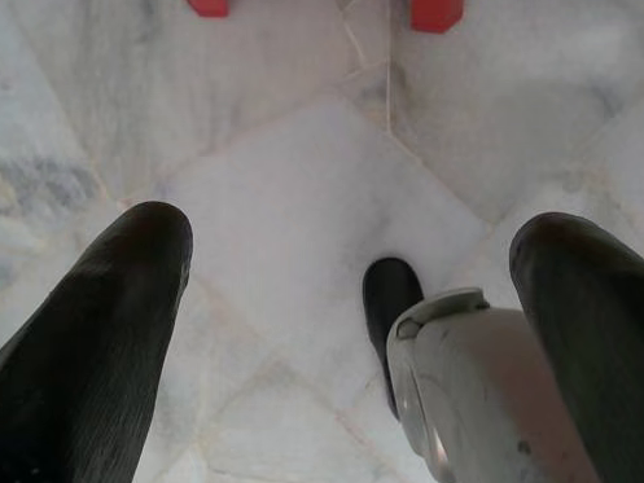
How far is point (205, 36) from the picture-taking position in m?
0.65

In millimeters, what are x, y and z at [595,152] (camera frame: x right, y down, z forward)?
(325, -107, 623)

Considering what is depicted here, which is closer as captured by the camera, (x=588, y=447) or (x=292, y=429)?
(x=588, y=447)

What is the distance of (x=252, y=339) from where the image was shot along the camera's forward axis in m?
0.65

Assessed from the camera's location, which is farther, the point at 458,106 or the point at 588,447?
the point at 458,106

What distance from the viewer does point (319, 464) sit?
2.119 feet

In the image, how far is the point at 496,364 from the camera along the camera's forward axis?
16.5cm

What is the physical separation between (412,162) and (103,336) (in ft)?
1.95

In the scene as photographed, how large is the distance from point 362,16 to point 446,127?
0.17m

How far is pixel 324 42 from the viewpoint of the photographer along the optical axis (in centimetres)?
63.6

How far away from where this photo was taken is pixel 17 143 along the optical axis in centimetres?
66.7

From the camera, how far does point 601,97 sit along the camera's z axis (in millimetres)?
622

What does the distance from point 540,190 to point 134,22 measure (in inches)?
21.48

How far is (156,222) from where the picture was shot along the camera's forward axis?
0.09 metres

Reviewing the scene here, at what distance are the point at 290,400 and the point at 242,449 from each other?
8.6 centimetres

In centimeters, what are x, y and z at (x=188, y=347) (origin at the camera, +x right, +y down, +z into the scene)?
(-16.5, 13.1, 65.5)

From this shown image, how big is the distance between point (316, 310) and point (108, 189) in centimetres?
30.2

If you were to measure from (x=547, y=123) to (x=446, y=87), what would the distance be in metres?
0.13

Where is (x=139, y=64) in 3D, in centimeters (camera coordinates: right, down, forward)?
(-23.1, -22.5, 65.3)

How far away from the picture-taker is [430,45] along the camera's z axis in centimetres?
63.1
